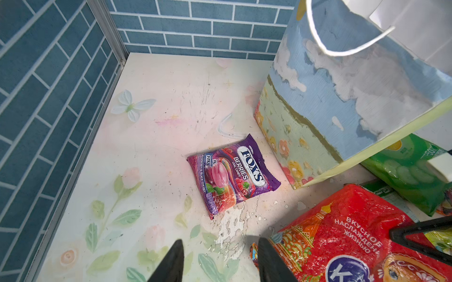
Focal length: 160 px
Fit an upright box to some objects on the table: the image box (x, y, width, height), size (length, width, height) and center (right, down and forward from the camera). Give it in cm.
1. purple candy bag: [187, 134, 94, 85]; [16.1, 12.6, 3.3]; [1.4, 6.7, 34.6] cm

